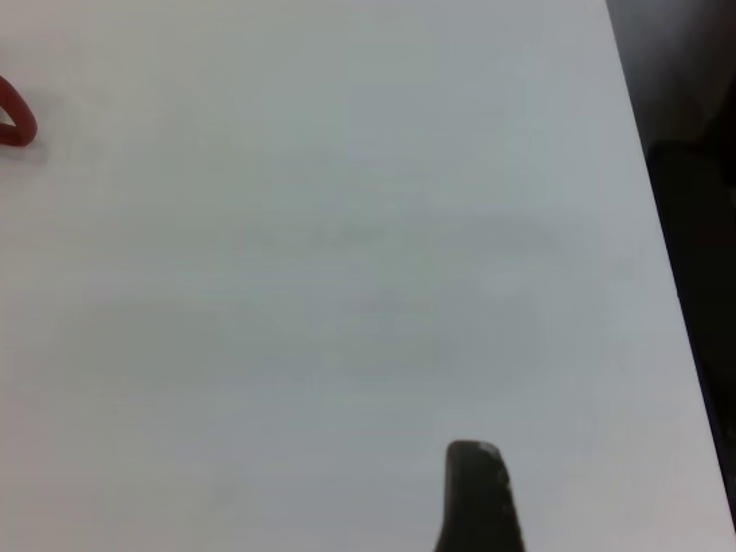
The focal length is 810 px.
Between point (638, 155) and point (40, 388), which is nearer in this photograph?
point (40, 388)

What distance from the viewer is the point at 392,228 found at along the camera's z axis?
538 mm

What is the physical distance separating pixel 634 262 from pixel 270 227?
23.7cm

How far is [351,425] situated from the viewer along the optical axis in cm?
47.3

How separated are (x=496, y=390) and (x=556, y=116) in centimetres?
21.7

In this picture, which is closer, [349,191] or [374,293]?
[374,293]

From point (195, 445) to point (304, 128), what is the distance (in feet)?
0.772

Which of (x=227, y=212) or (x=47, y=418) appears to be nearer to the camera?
(x=47, y=418)

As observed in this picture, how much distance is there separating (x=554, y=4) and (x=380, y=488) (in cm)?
40.3

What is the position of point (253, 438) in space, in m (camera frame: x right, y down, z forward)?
(-0.066, 0.093, 0.466)

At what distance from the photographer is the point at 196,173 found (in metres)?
0.550

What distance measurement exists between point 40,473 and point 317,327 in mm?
177

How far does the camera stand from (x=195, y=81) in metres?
0.588

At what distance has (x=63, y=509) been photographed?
0.441 metres

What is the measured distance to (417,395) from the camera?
48.4 cm

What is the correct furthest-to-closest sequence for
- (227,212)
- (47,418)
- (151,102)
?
(151,102) > (227,212) > (47,418)

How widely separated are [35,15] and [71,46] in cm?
4.4

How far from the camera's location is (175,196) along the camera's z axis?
541 mm

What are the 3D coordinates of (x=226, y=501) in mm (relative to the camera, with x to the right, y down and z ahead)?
(-78, 124, 448)

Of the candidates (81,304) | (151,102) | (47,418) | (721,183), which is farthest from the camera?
(721,183)

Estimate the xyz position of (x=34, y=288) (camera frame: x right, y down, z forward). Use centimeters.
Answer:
(-20.7, 0.8, 50.3)

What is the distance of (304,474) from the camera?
45.8cm

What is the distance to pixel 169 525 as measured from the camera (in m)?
0.441
